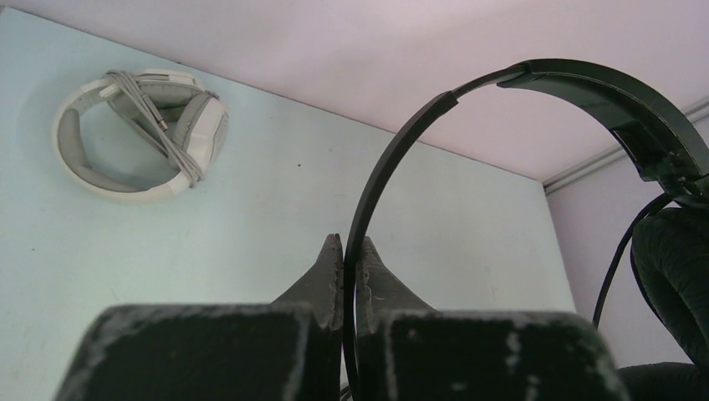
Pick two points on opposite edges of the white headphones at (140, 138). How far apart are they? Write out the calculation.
Real span ≈ 16.4 cm
Opposite edges: (140, 73), (140, 202)
Apparent span = 202 − 73 = 129 px
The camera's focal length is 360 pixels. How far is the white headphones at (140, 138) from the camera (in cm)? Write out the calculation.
Depth = focal length × real span ÷ apparent span = 360 × 16.4 ÷ 129 = 45.8 cm
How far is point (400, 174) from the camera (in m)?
0.72
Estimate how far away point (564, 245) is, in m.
0.89
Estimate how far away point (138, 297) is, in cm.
43.3
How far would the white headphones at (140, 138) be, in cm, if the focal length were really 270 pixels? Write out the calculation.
Depth = focal length × real span ÷ apparent span = 270 × 16.4 ÷ 129 = 34.3 cm
